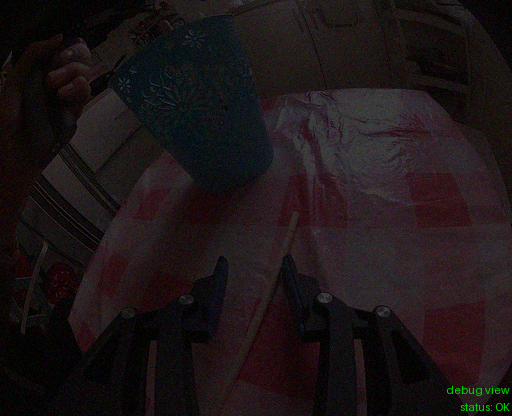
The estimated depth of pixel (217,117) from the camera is 14.1 cm.
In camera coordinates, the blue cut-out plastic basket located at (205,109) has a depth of 13.1 cm.
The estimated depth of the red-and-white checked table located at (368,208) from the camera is 13.0 cm.
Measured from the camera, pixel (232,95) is 13.5 cm away.
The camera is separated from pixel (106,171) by 89.7 cm.
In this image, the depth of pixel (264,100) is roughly 33.0 cm.
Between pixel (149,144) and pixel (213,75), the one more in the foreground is pixel (213,75).
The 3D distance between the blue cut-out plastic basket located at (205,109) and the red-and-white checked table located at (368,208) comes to 14.4 cm.
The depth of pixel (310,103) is 26.3 cm.
